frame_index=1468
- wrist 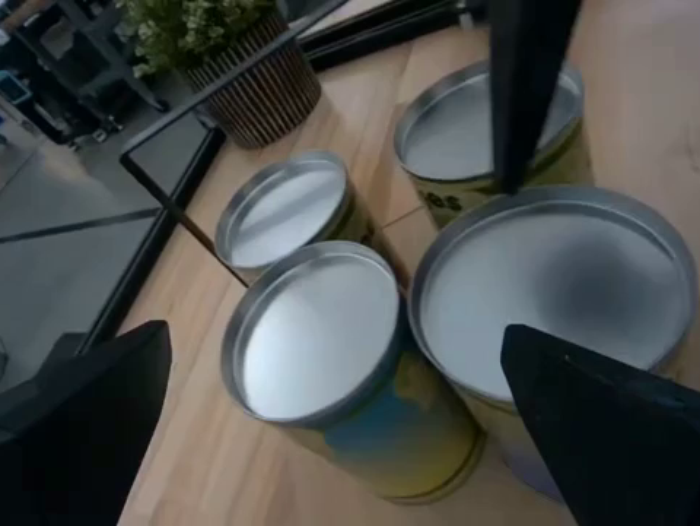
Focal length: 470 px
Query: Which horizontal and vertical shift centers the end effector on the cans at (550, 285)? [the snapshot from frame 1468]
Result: The offset is 0.052 meters to the right and 0.011 meters up.
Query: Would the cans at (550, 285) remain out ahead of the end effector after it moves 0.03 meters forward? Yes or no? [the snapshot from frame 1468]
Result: no
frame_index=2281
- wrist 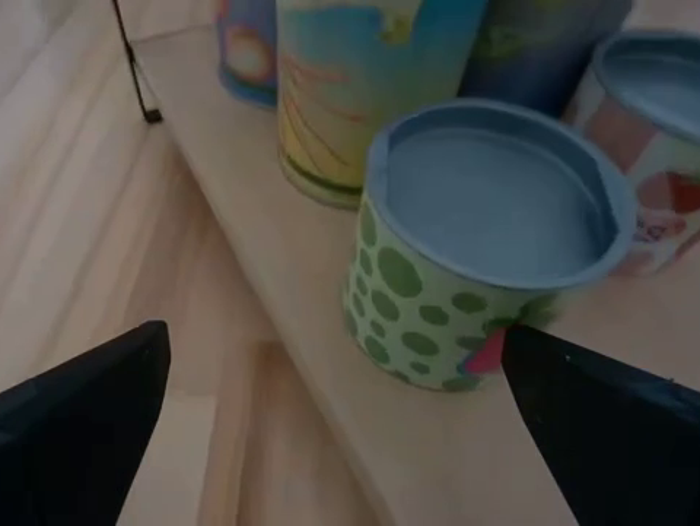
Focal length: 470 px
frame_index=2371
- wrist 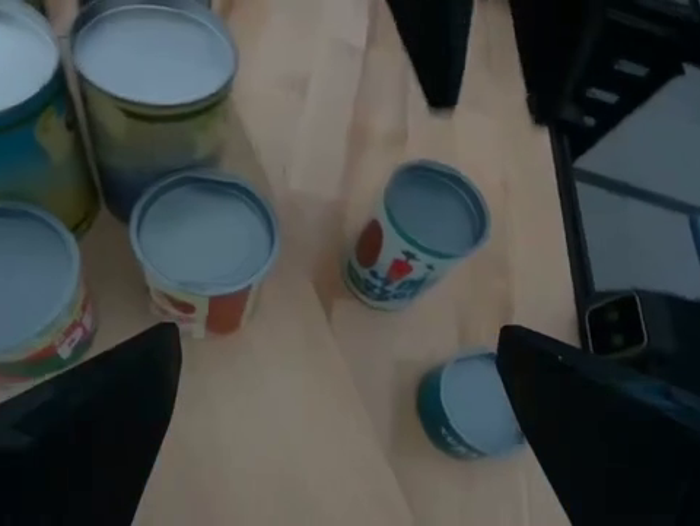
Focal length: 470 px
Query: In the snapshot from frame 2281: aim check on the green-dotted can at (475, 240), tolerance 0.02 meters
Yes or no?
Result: no
